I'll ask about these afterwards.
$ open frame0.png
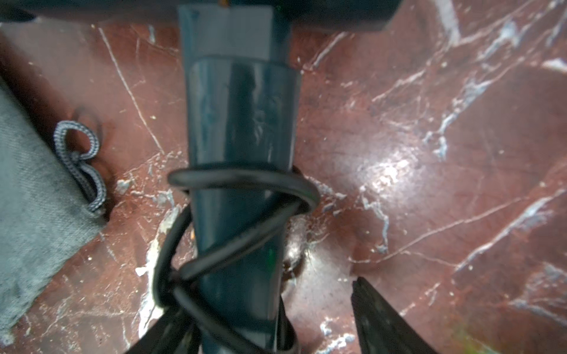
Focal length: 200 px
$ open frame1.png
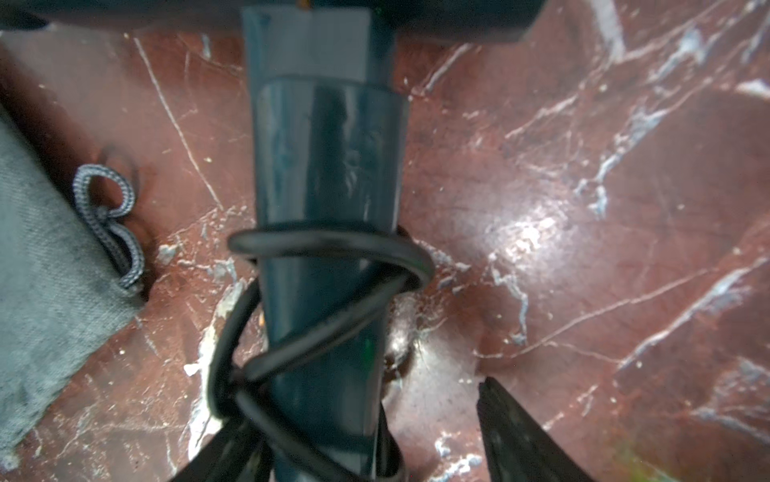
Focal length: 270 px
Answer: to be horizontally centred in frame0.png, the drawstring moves right.
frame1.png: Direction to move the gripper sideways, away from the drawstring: right.
